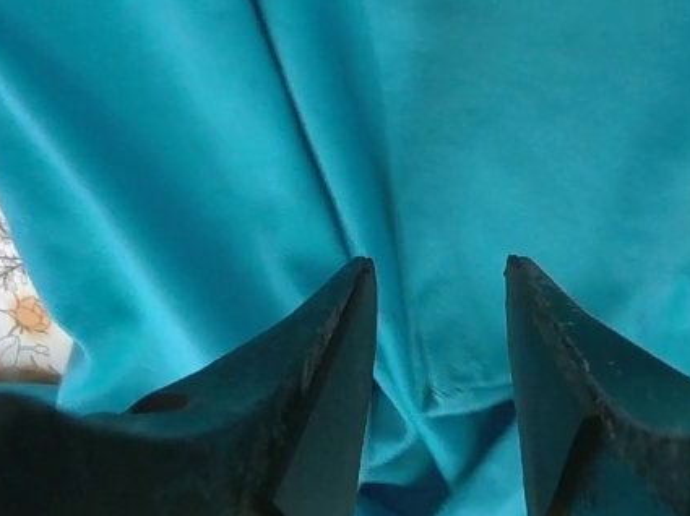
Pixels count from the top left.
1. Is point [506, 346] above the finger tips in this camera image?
no
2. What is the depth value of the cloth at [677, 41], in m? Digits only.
0.195
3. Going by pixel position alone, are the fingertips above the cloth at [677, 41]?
no
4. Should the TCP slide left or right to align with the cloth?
right
